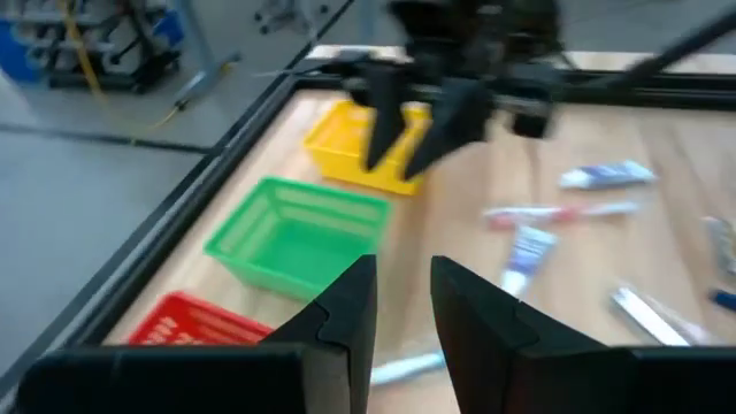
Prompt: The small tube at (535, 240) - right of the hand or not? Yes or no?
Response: Yes

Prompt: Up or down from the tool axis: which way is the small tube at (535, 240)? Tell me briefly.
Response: It's down in the gripper's frame.

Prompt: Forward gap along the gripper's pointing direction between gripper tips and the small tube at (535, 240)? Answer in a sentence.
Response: In the gripper's forward direction, the gap from the tips to the small tube at (535, 240) measures 24.8 centimeters.

